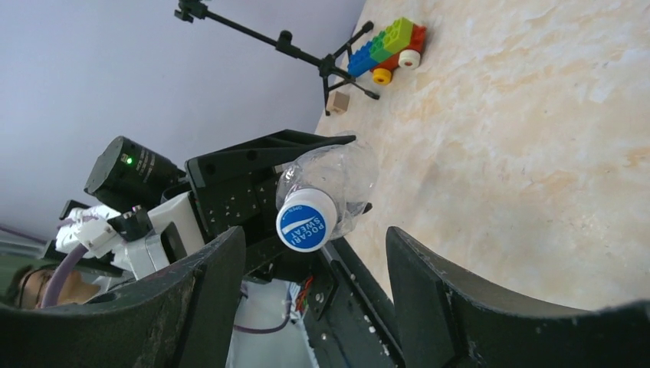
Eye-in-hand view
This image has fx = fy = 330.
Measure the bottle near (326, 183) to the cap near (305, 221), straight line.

around 4.3 cm

